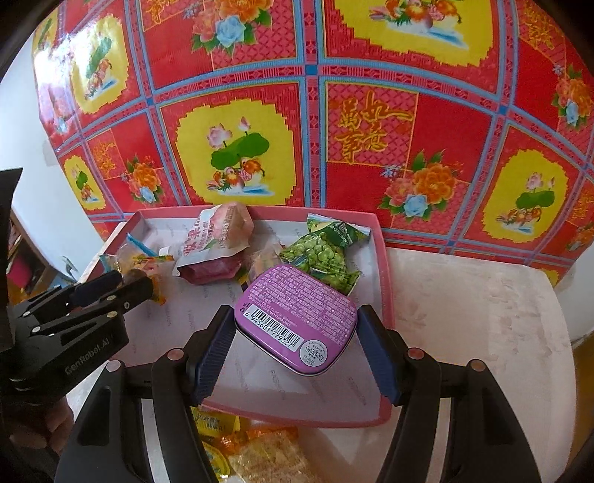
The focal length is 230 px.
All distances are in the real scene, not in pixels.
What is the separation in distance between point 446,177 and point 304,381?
195 mm

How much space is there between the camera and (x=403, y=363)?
2.70 inches

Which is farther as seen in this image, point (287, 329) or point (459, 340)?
point (459, 340)

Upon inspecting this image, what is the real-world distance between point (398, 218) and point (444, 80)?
5.24 inches

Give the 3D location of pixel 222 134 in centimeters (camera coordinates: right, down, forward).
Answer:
(-6.4, -9.7, 17.1)

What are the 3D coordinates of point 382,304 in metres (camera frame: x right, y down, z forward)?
(0.062, 0.041, 0.155)

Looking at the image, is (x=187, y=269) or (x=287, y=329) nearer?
(x=287, y=329)

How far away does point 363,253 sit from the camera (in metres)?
0.207

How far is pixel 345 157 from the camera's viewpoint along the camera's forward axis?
0.170 metres

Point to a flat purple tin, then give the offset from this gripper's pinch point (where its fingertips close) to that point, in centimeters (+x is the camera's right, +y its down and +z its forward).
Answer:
(297, 316), offset (-0.1, -0.4, -2.3)

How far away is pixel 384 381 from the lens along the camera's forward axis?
0.071 m

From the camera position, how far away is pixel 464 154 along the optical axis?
0.447 ft

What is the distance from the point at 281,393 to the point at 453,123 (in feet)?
0.755

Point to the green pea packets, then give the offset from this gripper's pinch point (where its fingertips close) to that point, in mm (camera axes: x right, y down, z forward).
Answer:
[327,256], offset (21, -30, 42)

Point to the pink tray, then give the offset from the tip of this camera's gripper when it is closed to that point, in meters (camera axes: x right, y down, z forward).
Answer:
[386,282], offset (0.064, -0.011, 0.028)

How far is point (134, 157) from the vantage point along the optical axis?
0.197 metres

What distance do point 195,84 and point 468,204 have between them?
26.1cm

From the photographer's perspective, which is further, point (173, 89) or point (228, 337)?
point (173, 89)

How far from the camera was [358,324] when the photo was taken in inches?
4.31

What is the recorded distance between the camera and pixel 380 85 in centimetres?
12.0
